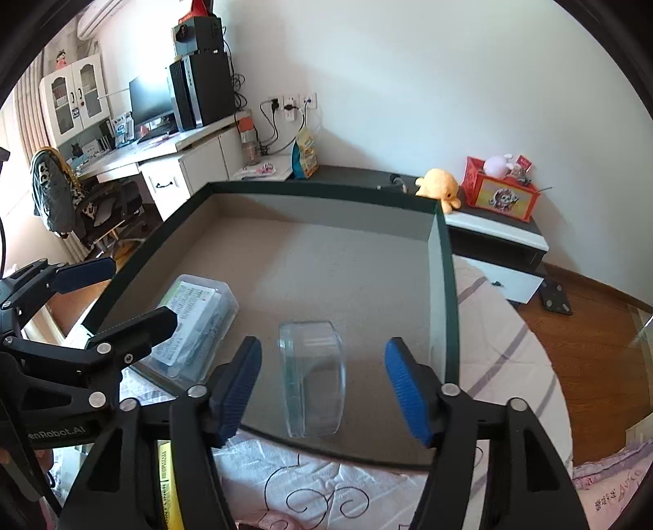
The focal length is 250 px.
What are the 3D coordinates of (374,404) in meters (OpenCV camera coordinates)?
(0.032, 0.091, 0.145)

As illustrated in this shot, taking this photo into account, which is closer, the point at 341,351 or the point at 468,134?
the point at 341,351

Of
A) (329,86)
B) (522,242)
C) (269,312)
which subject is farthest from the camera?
(329,86)

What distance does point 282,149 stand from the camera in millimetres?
1193

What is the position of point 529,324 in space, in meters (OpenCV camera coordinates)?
(0.996, 0.272, 0.906)

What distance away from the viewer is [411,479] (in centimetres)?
10.6

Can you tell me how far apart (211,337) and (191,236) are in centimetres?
15.2

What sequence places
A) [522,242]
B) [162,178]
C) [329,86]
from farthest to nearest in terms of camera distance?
[329,86] → [162,178] → [522,242]

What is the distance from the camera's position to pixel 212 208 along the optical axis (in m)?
0.30

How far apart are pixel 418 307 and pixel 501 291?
99.9 cm

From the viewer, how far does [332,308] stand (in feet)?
0.67

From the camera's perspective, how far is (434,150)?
1.00m

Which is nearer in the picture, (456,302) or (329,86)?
(456,302)

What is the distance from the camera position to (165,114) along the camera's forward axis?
1.02m

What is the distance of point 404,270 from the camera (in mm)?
232

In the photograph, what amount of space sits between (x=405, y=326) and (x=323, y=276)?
0.09 meters

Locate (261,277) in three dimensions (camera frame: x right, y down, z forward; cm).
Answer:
(-6.1, 1.1, 23.2)

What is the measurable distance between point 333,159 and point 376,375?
1.19m

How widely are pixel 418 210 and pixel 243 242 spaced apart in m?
0.19

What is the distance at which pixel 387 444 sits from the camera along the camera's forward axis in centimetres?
12.5

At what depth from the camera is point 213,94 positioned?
2.809 feet

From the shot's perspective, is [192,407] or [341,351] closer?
[192,407]

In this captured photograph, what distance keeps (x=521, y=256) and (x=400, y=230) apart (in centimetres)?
94.1
